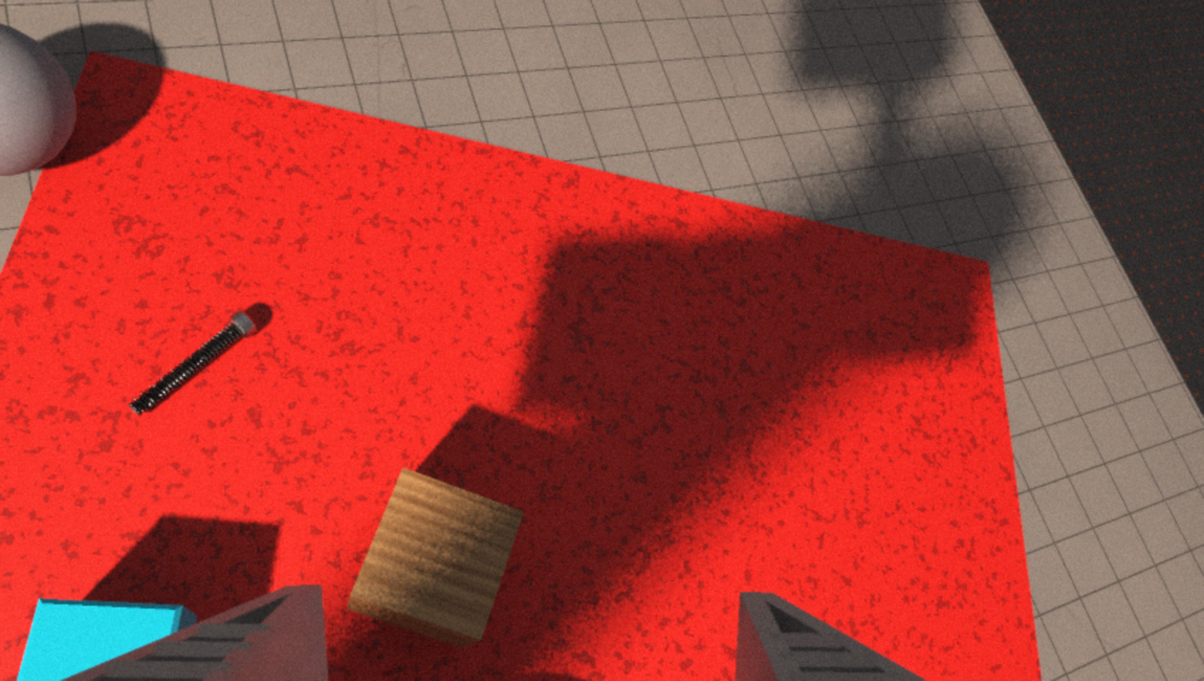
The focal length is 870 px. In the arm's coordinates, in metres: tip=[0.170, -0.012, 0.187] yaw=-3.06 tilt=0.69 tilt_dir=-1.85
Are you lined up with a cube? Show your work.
Cube: pixel (436, 561)
Going straight down, the gripper lands at: (434, 670)
Offset right in the picture ~ -0.005 m
Offset up in the picture ~ 0.023 m
Picture right, in the arm's axes = (cos(yaw), sin(yaw)) = (cos(-3.06), sin(-3.06)) = (-0.997, -0.082)
Picture up, in the arm's axes = (-sin(yaw), cos(yaw)) = (0.082, -0.997)
Move = offset right * picture right + offset up * picture up = -0.005 * (-0.997, -0.082) + 0.023 * (0.082, -0.997) = (0.007, -0.023) m
New position = tip + move = (0.170, -0.012) + (0.007, -0.023) = (0.177, -0.035) m
Distance to move = sqrt(0.007**2 + (-0.023)**2) = 0.024 m
Lined up (within 0.02 m)? 0.024 >= 0.02, so no
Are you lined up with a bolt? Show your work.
Bolt: pixel (195, 362)
Going straight down, the gripper lands at: (434, 670)
Offset right in the picture ~ -0.071 m
Offset up in the picture ~ 0.075 m
Picture right, in the arm's axes = (cos(yaw), sin(yaw)) = (cos(-3.06), sin(-3.06)) = (-0.997, -0.082)
Picture up, in the arm's axes = (-sin(yaw), cos(yaw)) = (0.082, -0.997)
Move = offset right * picture right + offset up * picture up = -0.071 * (-0.997, -0.082) + 0.075 * (0.082, -0.997) = (0.077, -0.069) m
New position = tip + move = (0.170, -0.012) + (0.077, -0.069) = (0.247, -0.081) m
Distance to move = sqrt(0.077**2 + (-0.069)**2) = 0.103 m
Lined up (within 0.02 m)? 0.103 >= 0.02, so no
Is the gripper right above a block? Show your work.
Block: pixel (92, 634)
Going straight down, the gripper lands at: (434, 670)
Offset right in the picture ~ -0.075 m
Offset up in the picture ~ 0.004 m
Picture right, in the arm's axes = (cos(yaw), sin(yaw)) = (cos(-3.06), sin(-3.06)) = (-0.997, -0.082)
Picture up, in the arm's axes = (-sin(yaw), cos(yaw)) = (0.082, -0.997)
Move = offset right * picture right + offset up * picture up = -0.075 * (-0.997, -0.082) + 0.004 * (0.082, -0.997) = (0.075, 0.002) m
New position = tip + move = (0.170, -0.012) + (0.075, 0.002) = (0.245, -0.010) m
Distance to move = sqrt(0.075**2 + 0.002**2) = 0.075 m
Lined up (within 0.02 m)? 0.075 >= 0.02, so no
